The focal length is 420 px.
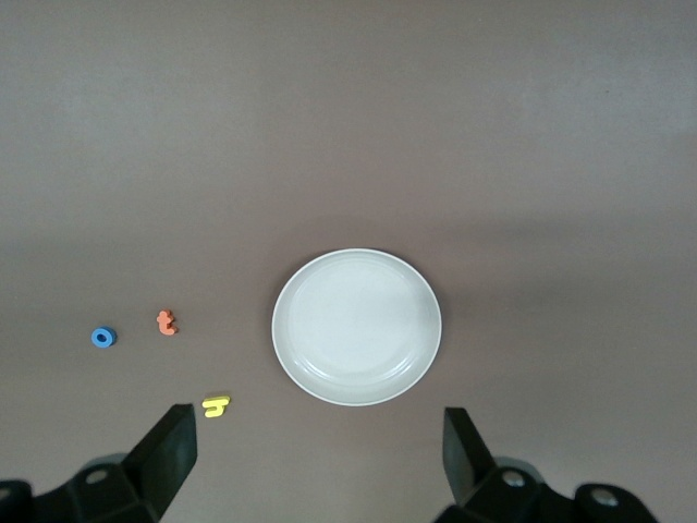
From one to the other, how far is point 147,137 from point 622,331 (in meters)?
0.608

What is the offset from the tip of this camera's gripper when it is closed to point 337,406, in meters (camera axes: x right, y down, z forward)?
(-0.007, 0.126, 0.380)

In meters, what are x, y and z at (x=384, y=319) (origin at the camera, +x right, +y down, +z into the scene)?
(0.041, 0.068, 0.510)

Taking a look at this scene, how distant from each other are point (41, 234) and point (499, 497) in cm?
55.2

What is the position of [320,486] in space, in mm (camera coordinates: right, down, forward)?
(-42, 306, 574)

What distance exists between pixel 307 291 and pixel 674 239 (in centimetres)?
44.0

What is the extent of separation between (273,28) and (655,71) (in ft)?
1.339

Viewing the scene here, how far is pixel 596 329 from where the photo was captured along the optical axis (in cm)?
52.3

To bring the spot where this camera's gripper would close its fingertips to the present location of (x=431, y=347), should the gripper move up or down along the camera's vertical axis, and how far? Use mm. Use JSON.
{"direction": "down", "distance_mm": 40}

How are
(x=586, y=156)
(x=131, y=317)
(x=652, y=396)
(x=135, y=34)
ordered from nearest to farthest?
(x=135, y=34), (x=586, y=156), (x=131, y=317), (x=652, y=396)

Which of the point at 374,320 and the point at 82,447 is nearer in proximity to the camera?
the point at 374,320

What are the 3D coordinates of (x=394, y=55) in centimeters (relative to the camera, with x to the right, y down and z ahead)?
(4.6, -21.8, 43.9)

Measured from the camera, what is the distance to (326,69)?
441 mm

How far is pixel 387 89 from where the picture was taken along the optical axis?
0.448m

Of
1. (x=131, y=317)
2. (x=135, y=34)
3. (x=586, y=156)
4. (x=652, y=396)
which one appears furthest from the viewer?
(x=652, y=396)

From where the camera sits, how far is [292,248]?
0.489m

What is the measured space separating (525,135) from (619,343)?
11.47 inches

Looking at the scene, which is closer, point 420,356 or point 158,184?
point 158,184

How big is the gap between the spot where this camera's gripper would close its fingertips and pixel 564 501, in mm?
88

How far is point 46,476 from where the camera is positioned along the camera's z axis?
0.561m

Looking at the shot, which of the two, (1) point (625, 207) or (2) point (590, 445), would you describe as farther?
(2) point (590, 445)

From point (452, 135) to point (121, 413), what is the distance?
53.3 centimetres

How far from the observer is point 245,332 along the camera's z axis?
51.5 centimetres

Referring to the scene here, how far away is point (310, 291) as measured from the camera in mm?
499

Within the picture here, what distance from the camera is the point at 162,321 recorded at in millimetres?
501

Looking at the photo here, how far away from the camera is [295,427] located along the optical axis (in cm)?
55.0

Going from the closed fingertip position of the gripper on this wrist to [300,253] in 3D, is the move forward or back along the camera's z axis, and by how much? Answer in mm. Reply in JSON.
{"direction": "forward", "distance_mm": 327}
